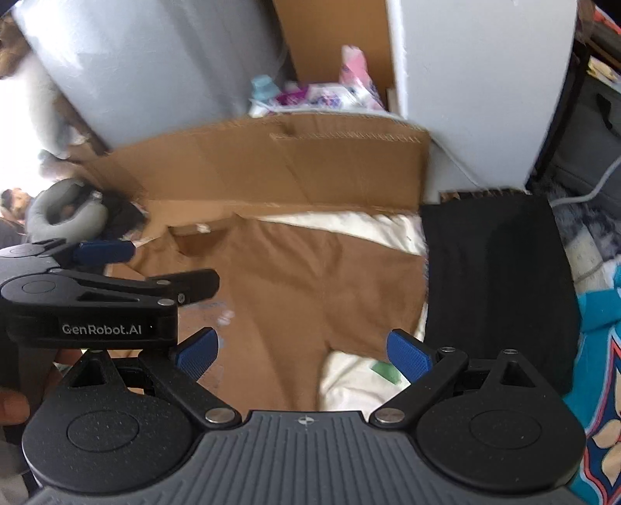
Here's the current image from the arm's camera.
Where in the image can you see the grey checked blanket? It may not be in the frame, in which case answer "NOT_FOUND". NOT_FOUND
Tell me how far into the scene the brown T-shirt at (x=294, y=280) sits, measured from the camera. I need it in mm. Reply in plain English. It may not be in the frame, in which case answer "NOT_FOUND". That's 538 millimetres.
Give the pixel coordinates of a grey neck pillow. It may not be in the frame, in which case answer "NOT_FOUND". (x=65, y=214)
